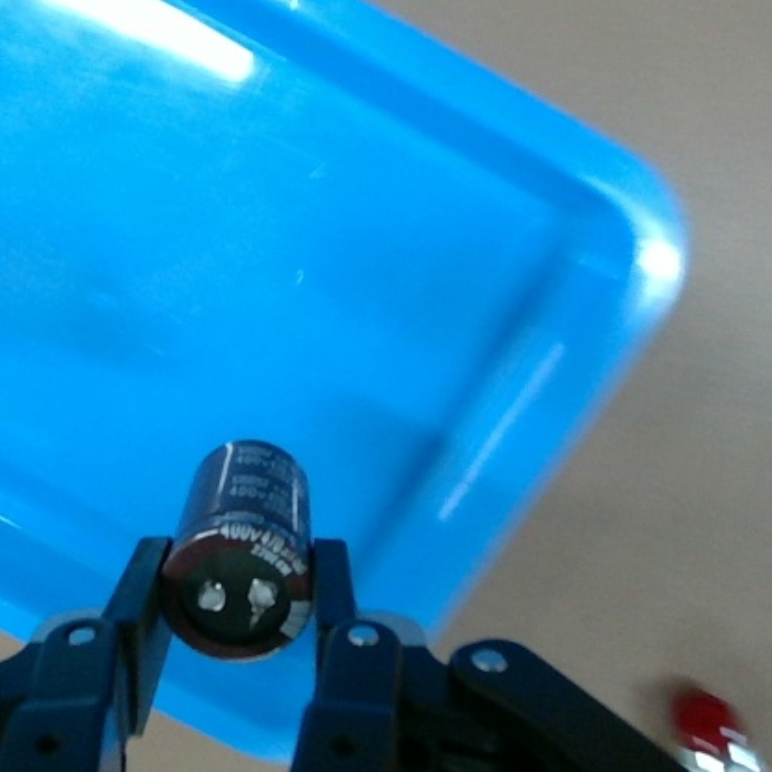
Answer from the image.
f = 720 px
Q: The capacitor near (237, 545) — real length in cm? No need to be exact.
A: 5 cm
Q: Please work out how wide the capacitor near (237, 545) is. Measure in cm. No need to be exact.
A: 3 cm
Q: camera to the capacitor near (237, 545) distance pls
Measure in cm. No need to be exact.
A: 14 cm
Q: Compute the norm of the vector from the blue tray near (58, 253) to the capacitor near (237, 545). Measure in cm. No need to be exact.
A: 17 cm
